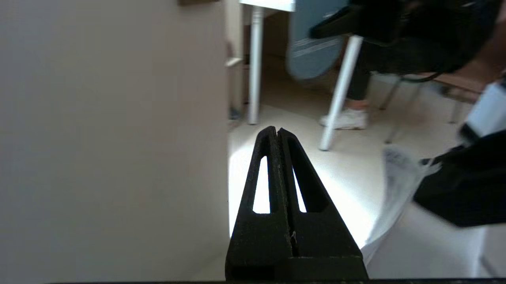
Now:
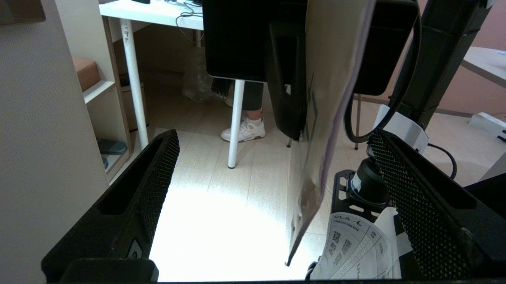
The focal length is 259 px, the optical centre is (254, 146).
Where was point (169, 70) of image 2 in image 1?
[284, 56]
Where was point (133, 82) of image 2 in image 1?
[254, 61]
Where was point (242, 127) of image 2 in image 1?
[342, 116]
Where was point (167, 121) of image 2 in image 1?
[275, 101]
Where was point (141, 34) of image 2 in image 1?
[266, 22]
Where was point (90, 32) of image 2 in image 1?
[230, 17]
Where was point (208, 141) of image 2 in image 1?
[307, 123]
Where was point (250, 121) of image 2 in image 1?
[352, 111]
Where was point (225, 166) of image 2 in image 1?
[317, 147]
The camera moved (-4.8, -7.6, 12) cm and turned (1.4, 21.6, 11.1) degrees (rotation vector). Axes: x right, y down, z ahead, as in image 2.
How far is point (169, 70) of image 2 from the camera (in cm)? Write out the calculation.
Match in image 1: (284, 56)
Lens distortion: small
With the camera's turn undone = (284, 56) rotated by (-1.4, -21.6, -11.1) degrees = (167, 65)
Disparity in y = 65 − 70 = -5 px, too small to triangulate
Depth by eye ≈ 220.1 cm
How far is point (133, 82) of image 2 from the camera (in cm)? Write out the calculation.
Match in image 1: (254, 61)
Lens distortion: small
With the camera's turn undone = (254, 61) rotated by (-1.4, -21.6, -11.1) degrees = (135, 73)
Disparity in y = 73 − 82 = -9 px, too small to triangulate
Depth by eye ≈ 111.6 cm
